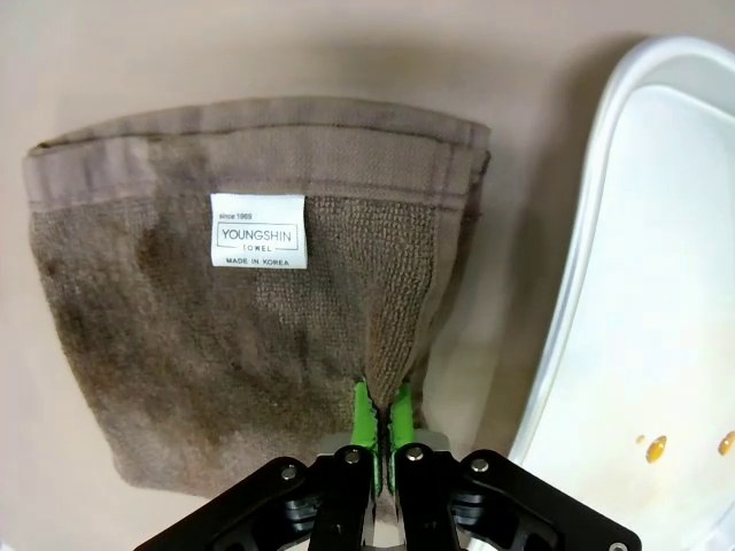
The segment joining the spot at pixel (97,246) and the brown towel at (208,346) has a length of five centimetres.
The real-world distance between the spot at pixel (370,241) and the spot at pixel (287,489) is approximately seven centimetres.
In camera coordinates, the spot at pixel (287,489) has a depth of nine centimetres.
